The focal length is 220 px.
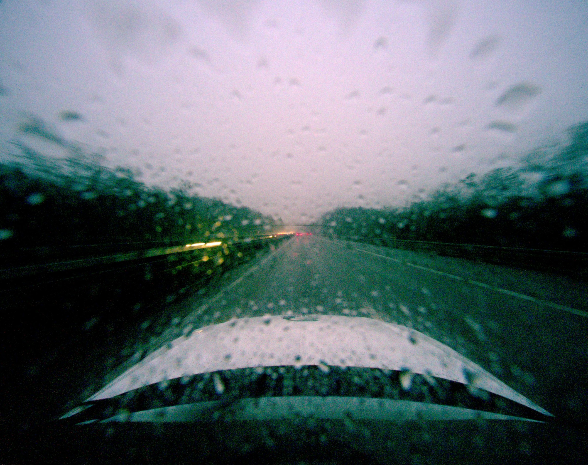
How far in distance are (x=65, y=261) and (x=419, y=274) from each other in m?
9.35

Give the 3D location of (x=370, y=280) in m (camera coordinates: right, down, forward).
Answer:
(2.30, 1.54, 6.96)

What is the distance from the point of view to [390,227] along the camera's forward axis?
23147 mm

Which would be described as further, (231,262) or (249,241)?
(249,241)

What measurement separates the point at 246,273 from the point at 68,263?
5.24 meters

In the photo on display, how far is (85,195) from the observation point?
3637 cm

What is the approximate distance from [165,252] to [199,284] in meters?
1.34

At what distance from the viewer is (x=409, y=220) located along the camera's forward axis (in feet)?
188

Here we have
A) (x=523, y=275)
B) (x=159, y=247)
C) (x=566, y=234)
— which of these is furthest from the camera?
(x=566, y=234)

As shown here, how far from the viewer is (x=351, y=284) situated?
643cm

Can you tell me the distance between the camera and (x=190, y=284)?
617 cm

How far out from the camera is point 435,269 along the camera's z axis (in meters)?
8.68

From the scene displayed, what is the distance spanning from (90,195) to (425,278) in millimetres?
49492

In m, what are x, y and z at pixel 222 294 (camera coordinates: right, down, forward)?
(-1.92, 1.57, 5.56)

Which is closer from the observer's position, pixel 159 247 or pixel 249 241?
pixel 159 247

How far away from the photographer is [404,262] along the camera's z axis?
10.9 meters

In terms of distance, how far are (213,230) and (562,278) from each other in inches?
784

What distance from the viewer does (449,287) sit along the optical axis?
587 cm

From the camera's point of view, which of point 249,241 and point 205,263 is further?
point 249,241

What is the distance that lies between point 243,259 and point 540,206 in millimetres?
37594

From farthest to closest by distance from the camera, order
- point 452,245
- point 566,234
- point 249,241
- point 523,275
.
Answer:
1. point 566,234
2. point 249,241
3. point 452,245
4. point 523,275

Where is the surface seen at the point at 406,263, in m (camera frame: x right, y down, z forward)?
(5.25, 1.53, 10.62)

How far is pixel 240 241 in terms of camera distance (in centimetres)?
1594
